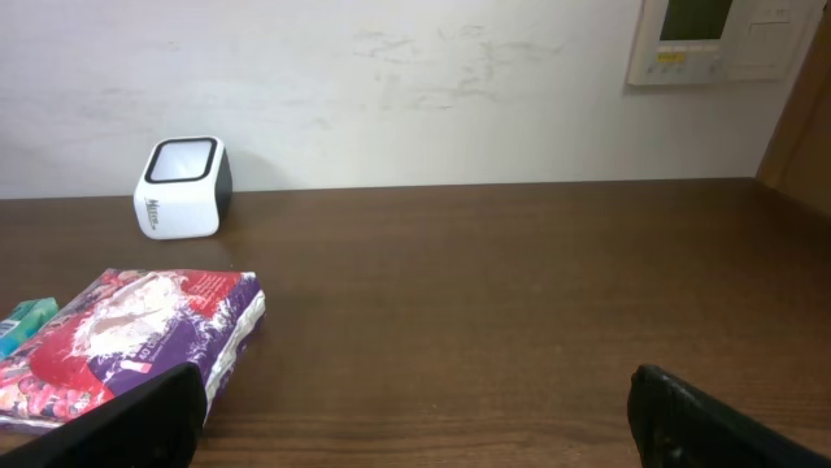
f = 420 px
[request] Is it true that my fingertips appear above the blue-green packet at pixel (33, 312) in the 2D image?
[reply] No.
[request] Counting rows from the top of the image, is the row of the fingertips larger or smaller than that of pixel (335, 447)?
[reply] The row number is smaller for the fingertips.
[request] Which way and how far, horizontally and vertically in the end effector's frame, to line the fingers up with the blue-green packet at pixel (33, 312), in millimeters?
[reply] Shift 275 mm to the left and 107 mm down.
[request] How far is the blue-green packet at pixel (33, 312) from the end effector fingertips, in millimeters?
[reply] I'd put it at 344 mm.
